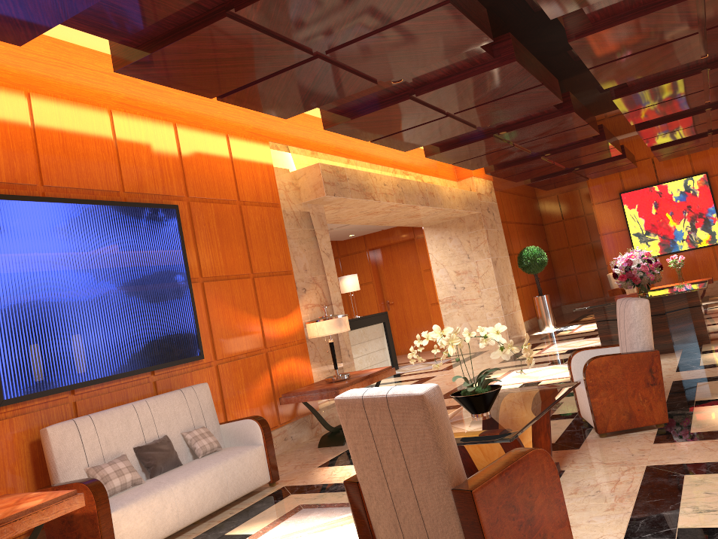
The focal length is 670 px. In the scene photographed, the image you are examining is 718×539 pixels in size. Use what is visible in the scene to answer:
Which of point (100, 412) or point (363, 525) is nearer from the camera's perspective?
point (363, 525)

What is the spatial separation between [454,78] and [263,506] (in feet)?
13.9

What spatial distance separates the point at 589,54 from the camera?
6.43m

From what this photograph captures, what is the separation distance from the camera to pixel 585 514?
363 cm

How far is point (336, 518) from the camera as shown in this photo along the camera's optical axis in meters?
4.43

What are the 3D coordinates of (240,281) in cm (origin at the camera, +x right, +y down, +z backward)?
(-123, 13, -689)

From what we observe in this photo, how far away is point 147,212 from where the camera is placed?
5.86 m

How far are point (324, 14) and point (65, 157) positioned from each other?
2425 mm

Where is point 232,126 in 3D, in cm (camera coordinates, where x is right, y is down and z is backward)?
(-140, -159, -735)

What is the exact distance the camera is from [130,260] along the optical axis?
5588 mm

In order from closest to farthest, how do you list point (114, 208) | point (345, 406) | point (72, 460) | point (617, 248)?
1. point (345, 406)
2. point (72, 460)
3. point (114, 208)
4. point (617, 248)

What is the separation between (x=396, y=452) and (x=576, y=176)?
44.7ft

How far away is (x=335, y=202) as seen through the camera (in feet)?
29.0

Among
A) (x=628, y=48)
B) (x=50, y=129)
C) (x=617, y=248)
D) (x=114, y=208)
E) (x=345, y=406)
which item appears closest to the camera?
(x=345, y=406)

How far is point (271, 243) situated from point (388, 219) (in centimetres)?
450

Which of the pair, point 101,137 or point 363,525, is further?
point 101,137

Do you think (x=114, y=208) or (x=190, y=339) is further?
(x=190, y=339)

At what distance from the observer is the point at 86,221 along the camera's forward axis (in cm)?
526

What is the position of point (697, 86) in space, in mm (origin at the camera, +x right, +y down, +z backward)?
(4435, -2394, -8701)

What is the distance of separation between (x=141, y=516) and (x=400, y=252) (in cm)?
1235

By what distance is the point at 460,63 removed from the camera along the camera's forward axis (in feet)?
20.5

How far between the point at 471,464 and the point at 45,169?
3.80m

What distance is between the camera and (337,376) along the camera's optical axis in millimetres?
6971
